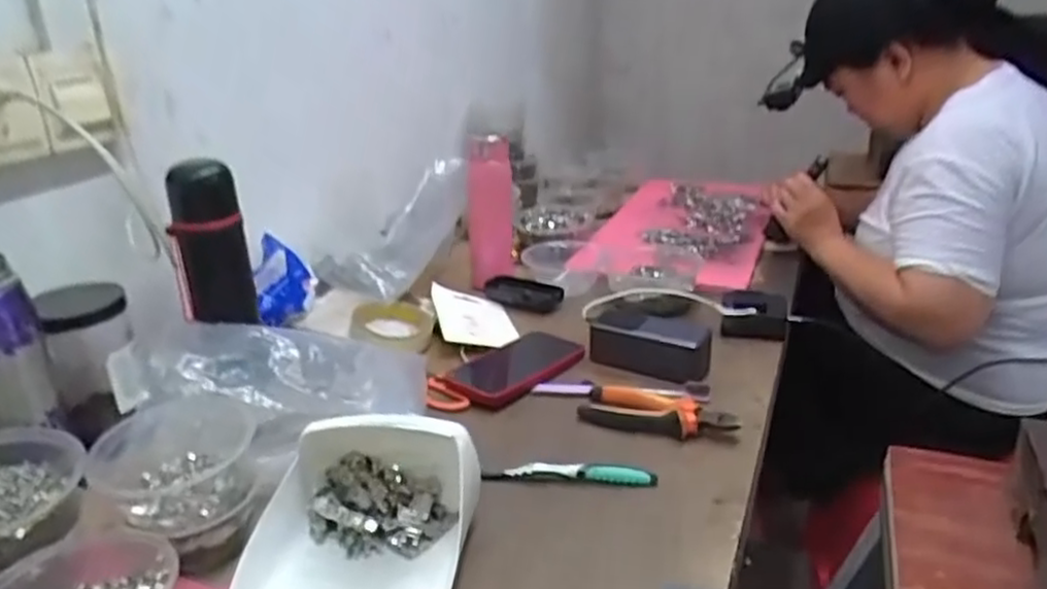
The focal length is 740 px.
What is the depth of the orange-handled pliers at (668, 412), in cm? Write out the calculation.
Edge pixels: (582, 404), (738, 429)
True size across the view ≈ 15.5 cm
Apparent size = √((738 − 582)² + (429 − 404)²) = 158 px
Depth = focal length × true size / apparent size = 740 × 15.5 / 158 = 72.6 cm
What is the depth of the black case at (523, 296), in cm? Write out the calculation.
Edge pixels: (484, 285), (562, 301)
True size across the view ≈ 11.1 cm
Apparent size = √((562 − 484)² + (301 − 285)²) = 80 px
Depth = focal length × true size / apparent size = 740 × 11.1 / 80 = 102.7 cm
